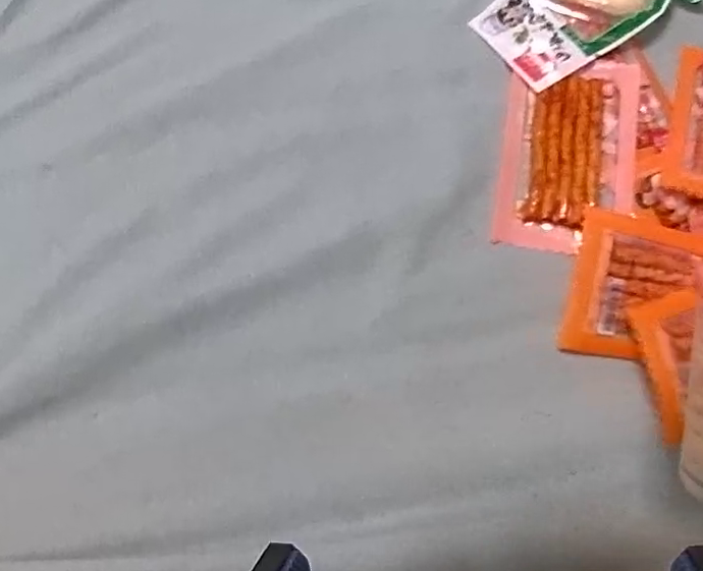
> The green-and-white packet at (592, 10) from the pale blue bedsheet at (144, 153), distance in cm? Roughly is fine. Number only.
24
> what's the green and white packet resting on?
it's resting partly on the pink-edged pack of brown sticks.
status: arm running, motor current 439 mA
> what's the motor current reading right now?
439 mA
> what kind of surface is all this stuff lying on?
a wrinkled grey-blue cloth
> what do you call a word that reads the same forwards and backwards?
it's called a palindrome.
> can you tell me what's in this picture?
several snack-like packs with orange, pink and green-and-white packaging are piled up at the right side of a wrinkled grey cloth.
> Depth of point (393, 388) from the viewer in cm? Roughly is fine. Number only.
26
